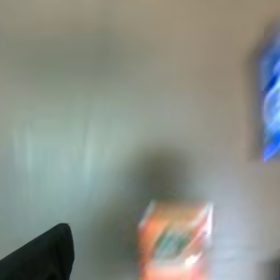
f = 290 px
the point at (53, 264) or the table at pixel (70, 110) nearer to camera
The point at (53, 264).
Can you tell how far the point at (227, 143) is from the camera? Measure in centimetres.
19.2 centimetres.
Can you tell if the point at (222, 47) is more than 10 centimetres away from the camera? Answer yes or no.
Yes.
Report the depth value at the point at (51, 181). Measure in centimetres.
18.8 centimetres.
